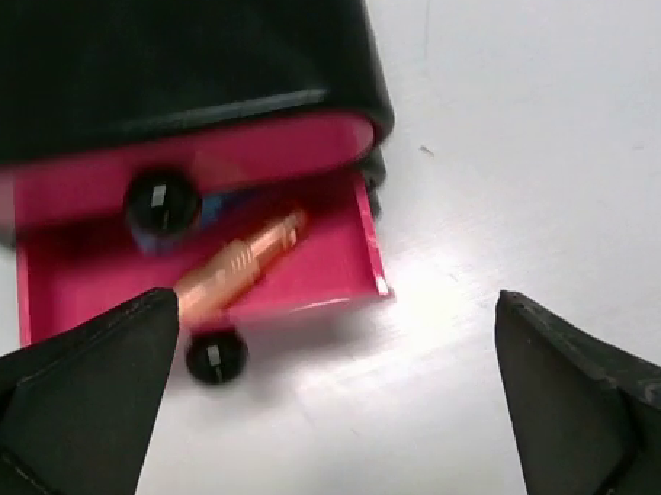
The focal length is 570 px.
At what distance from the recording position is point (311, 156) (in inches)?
9.60

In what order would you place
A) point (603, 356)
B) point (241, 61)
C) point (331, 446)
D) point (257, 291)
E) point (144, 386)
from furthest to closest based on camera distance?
point (331, 446), point (257, 291), point (241, 61), point (144, 386), point (603, 356)

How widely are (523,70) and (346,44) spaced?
246 mm

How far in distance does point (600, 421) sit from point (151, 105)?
177mm

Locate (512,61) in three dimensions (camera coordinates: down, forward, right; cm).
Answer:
(-13.6, 40.9, 13.3)

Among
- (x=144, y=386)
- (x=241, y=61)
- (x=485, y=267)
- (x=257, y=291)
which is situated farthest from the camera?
(x=485, y=267)

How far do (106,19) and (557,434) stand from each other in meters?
0.206

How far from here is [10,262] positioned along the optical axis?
15.21 inches

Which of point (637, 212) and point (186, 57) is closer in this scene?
point (186, 57)

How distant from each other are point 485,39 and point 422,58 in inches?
1.99

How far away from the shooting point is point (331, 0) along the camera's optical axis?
0.213 meters

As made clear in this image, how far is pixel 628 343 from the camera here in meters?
0.354

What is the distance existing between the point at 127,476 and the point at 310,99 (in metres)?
0.137

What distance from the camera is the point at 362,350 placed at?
0.361 m

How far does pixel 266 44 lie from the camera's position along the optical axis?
0.682 ft

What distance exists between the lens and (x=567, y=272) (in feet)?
1.205

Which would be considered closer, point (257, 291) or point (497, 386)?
point (257, 291)

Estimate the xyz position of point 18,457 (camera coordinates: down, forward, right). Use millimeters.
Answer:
(30, 84, -45)

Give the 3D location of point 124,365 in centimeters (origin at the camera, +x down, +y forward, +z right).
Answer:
(2.4, 11.9, -4.2)

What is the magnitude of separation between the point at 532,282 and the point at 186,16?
0.264 meters

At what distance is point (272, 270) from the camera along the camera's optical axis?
30.6 centimetres

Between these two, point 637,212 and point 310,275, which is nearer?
point 310,275

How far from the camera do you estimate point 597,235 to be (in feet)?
1.223
